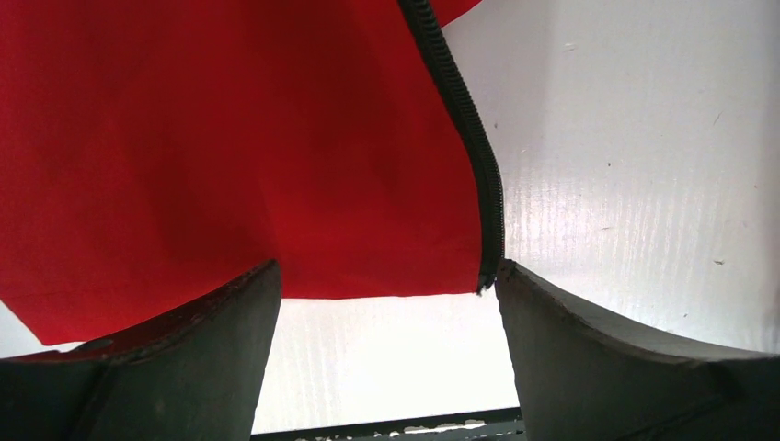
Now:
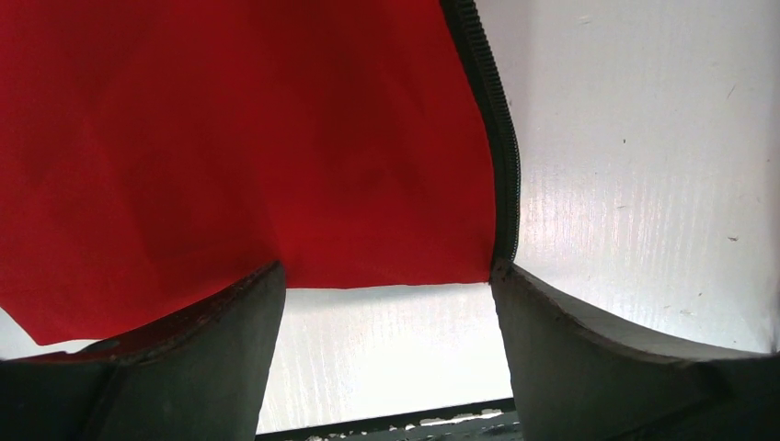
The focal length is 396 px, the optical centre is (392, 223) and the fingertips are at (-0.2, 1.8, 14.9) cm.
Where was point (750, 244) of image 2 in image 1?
[736, 268]
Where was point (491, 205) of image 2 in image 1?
[474, 224]
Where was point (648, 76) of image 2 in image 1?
[633, 102]
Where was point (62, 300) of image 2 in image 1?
[65, 304]
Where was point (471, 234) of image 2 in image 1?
[454, 252]
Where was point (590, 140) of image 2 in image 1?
[574, 162]
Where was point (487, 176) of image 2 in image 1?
[471, 197]
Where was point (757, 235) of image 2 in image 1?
[744, 259]
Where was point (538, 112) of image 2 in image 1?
[523, 135]
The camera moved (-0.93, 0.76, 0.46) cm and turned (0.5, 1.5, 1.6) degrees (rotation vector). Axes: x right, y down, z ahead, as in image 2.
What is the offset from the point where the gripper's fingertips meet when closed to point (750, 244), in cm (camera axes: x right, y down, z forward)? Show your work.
Match in image 1: (736, 268)
Lens distortion: small
Without the rotation = (736, 268) rotated by (-0.5, -1.5, -1.6) degrees = (720, 261)
Parallax in x = 720 − 750 = -30 px
Pixels from centre = 720 − 392 = 328 px
Depth = (focal length × move right − pixels from centre × move ahead) ÷ parallax = (396 × (-0.93) − 328 × 0.46) ÷ (-30) = (-368.28 − 150.88) ÷ (-30) = -519.16 ÷ (-30) = 17.3 cm
Right of the camera ≈ 15.8 cm
Down from the camera ≈ 1.0 cm
From the fingertips = (right, down, depth) − fingertips = (15.8, 1.0, 17.3) − (-0.2, 1.8, 14.9) = (16.0, -0.8, 2.4) cm
Is that point where the fingertips would close? no
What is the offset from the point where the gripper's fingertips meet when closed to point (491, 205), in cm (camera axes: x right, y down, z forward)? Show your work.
Match in image 1: (474, 224)
Lens distortion: small
Without the rotation = (474, 224) rotated by (-0.5, -1.5, -1.6) degrees = (463, 225)
Parallax in x = 463 − 491 = -28 px
Pixels from centre = 463 − 392 = 71 px
Depth = (focal length × move right − pixels from centre × move ahead) ÷ parallax = (396 × (-0.93) − 71 × 0.46) ÷ (-28) = (-368.28 − 32.66) ÷ (-28) = -400.94 ÷ (-28) = 14.3 cm
Right of the camera = (x − centre x) × depth ÷ focal length = (491 − 392) × 14.3 ÷ 396 = 3.6 cm
Down from the camera = (y − centre y) × depth ÷ focal length = (205 − 223) × 14.3 ÷ 396 = -0.7 cm
From the fingertips = (right, down, depth) − fingertips = (3.6, -0.7, 14.3) − (-0.2, 1.8, 14.9) = (3.8, -2.5, -0.6) cm
Is that point where the fingertips would close? no
